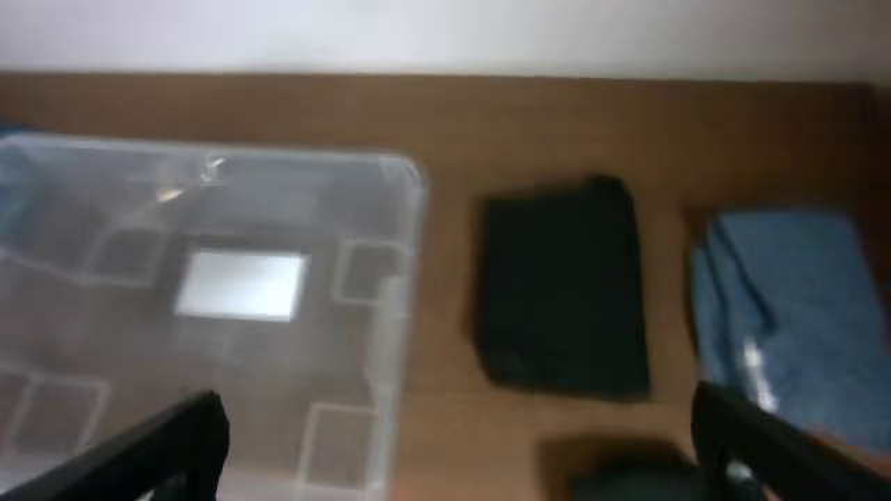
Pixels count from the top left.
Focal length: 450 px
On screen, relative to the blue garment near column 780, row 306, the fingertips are lower.
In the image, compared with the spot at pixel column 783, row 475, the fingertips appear higher.
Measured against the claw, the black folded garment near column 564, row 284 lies right.
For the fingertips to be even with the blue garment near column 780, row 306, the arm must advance 28 cm.
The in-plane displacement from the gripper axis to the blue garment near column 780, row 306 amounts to 31 cm to the right and 15 cm down.
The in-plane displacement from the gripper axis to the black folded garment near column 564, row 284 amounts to 12 cm to the right and 14 cm down.
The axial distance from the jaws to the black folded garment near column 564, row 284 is 31 cm.
